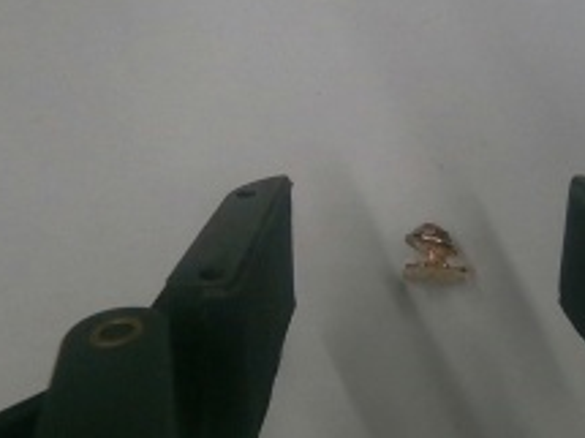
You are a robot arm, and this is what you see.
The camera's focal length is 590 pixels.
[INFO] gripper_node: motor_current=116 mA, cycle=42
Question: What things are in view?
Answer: Dark gripper fingers, a small shiny coppery object, a pale surface

Question: Find the distance between the spot at x=6, y=387 and the camera.
Answer: 5.4 inches or so.

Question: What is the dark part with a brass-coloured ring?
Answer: Part of the gripper

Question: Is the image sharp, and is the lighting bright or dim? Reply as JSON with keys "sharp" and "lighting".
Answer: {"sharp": false, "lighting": "dim"}

Question: How far off is the white table at x=129, y=31 from whoever took this picture?
Answer: 6.0 inches.

Question: what is distance between the spot at x=6, y=387 and the white table at x=129, y=31
Answer: About 3.4 inches apart.

Question: What's the depth of the spot at x=559, y=314 in this frame?
Answer: Its depth is about 4.6 inches.

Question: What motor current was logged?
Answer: 116 mA

